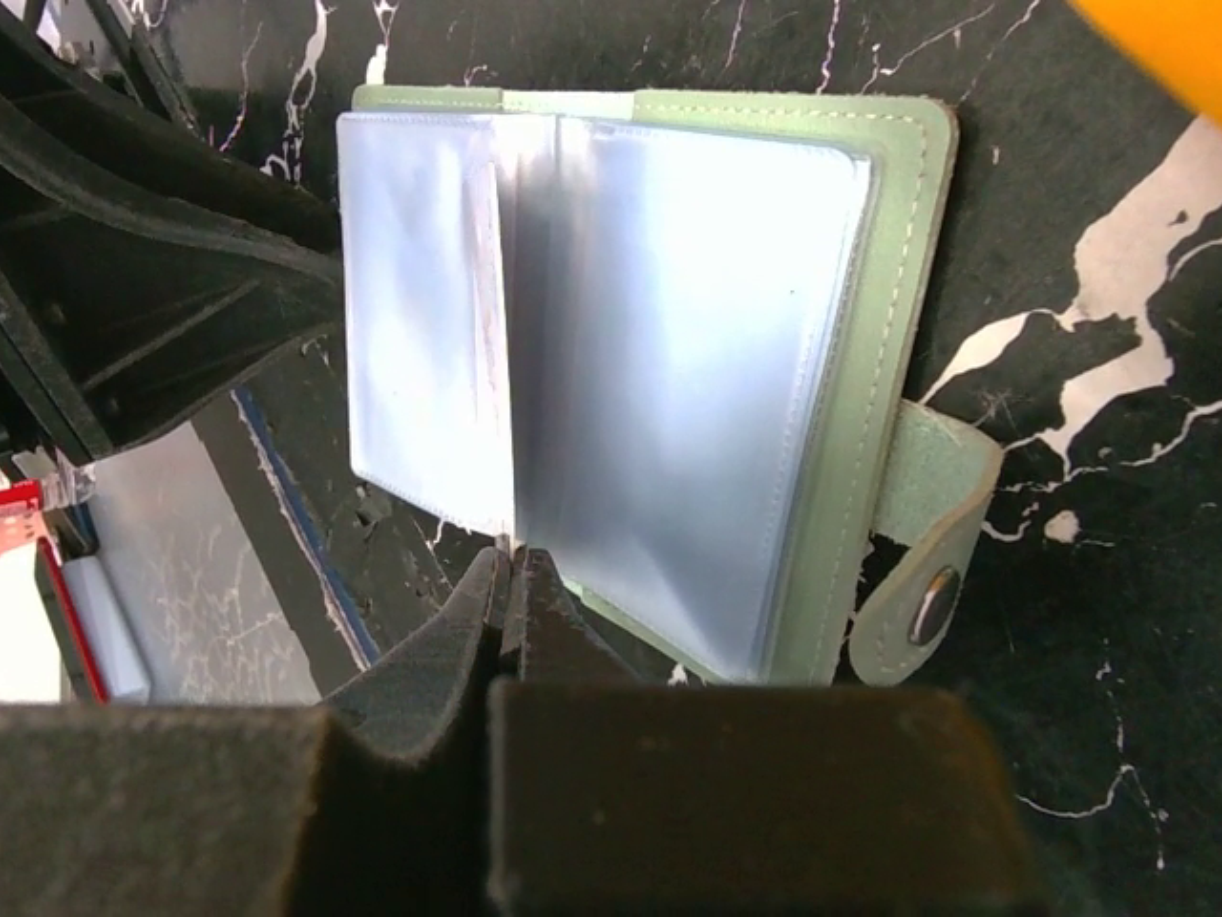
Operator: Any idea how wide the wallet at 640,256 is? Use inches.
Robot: around 4.0 inches
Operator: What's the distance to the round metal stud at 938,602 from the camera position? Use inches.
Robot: around 4.7 inches
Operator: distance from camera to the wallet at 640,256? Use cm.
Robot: around 14.6 centimetres
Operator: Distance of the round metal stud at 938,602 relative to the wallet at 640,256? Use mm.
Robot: around 75 millimetres
